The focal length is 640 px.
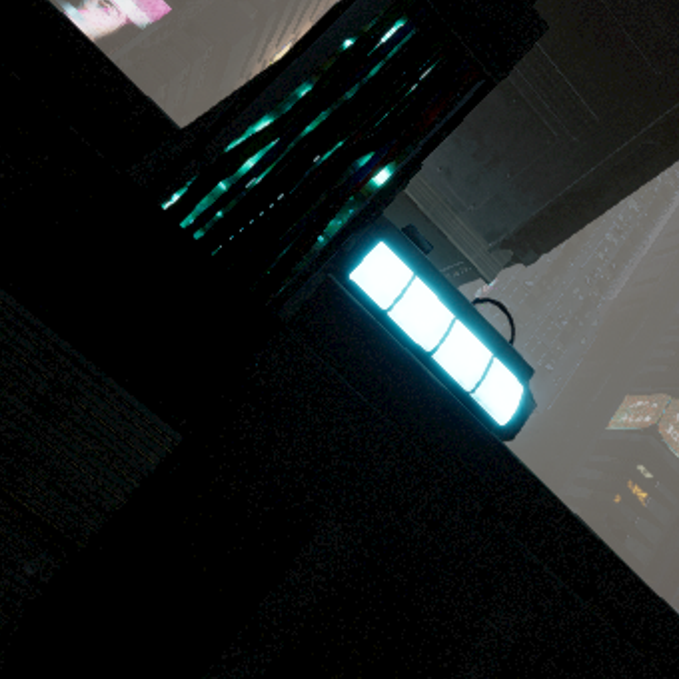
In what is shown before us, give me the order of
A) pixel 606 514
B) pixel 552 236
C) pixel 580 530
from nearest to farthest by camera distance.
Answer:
pixel 580 530
pixel 552 236
pixel 606 514

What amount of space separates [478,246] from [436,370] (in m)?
10.6

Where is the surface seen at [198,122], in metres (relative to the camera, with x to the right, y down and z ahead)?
(-0.43, -0.68, 2.10)

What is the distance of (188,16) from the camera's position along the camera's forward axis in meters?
60.2

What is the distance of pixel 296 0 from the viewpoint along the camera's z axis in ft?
224

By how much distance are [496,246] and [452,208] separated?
1.20 metres

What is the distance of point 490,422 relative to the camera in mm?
3113

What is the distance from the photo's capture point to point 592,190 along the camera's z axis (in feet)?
39.0

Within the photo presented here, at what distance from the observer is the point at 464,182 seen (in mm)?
12657

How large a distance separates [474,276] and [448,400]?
1311cm

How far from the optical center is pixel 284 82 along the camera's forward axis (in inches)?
93.6

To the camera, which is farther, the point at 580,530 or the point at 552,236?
the point at 552,236

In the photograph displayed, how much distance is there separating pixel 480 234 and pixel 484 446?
35.0 feet

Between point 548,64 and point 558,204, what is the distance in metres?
2.59

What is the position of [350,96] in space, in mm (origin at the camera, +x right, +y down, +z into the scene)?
(63, -1011, 2703)

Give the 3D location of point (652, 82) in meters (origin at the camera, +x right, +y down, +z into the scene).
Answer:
(5.36, -4.38, 10.39)

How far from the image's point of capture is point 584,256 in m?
73.4

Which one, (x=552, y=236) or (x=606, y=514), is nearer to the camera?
(x=552, y=236)

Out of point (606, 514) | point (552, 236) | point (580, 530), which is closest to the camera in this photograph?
point (580, 530)

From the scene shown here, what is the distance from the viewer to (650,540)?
72.5m

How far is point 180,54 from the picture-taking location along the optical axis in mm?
60927

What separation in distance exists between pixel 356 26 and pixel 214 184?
0.94 m
